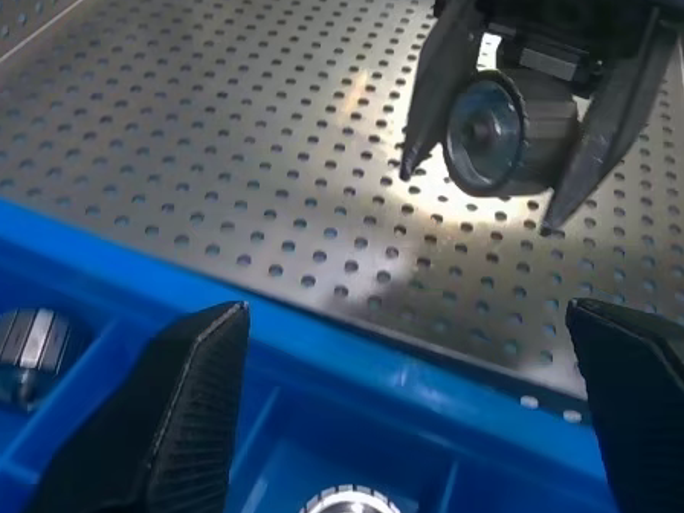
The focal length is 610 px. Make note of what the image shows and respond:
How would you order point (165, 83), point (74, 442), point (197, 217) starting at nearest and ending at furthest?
point (74, 442) < point (197, 217) < point (165, 83)

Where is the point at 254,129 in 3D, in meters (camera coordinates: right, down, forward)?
(-0.047, -0.069, 0.326)

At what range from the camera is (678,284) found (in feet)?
0.918

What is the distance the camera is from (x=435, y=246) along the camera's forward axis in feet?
0.919

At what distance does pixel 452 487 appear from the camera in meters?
0.167

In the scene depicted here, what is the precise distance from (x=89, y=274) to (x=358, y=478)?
0.106 meters

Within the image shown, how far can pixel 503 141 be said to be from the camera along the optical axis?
0.181 m

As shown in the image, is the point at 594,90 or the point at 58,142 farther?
the point at 58,142

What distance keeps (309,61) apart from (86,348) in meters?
0.241

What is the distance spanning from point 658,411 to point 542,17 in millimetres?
152

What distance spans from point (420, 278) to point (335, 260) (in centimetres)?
3.9

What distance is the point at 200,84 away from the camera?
34.7 cm

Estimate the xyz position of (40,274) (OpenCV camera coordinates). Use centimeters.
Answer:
(-9.8, 0.6, 19.3)

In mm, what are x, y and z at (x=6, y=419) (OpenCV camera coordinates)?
(-110, 54, 195)

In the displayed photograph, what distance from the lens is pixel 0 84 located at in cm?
33.1

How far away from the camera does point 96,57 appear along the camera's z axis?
1.172 feet

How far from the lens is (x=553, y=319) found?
257mm

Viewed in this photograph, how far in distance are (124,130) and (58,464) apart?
281mm

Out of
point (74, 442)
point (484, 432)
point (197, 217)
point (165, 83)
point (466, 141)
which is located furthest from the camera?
point (165, 83)

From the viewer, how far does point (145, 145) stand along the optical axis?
0.310 m

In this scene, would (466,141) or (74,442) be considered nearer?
(74,442)

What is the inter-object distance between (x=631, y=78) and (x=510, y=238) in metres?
0.120
